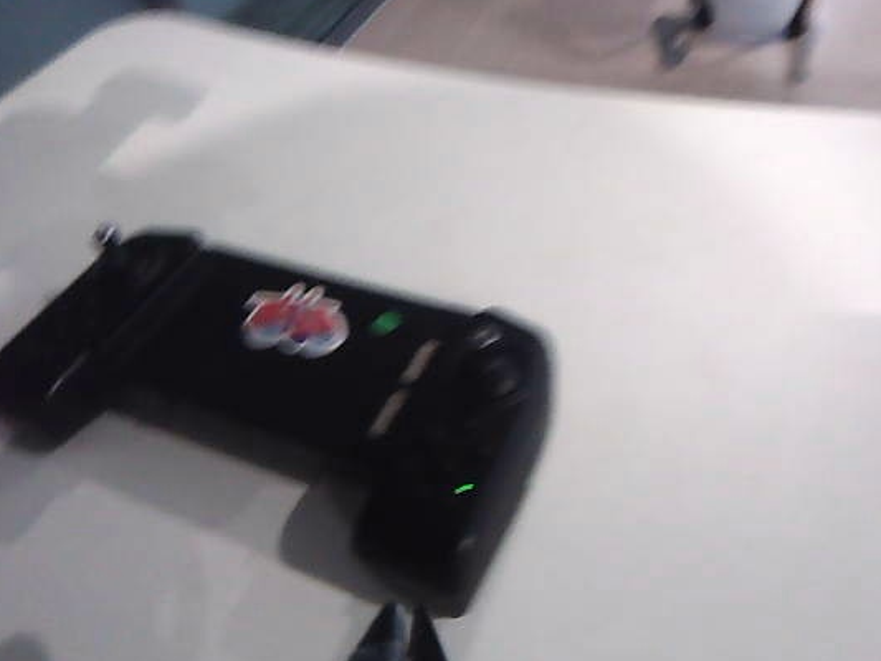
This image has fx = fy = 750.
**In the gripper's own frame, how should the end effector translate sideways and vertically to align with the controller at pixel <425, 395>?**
left: 1.2 centimeters, down: 8.2 centimeters

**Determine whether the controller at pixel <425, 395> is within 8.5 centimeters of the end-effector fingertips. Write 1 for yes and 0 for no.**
0

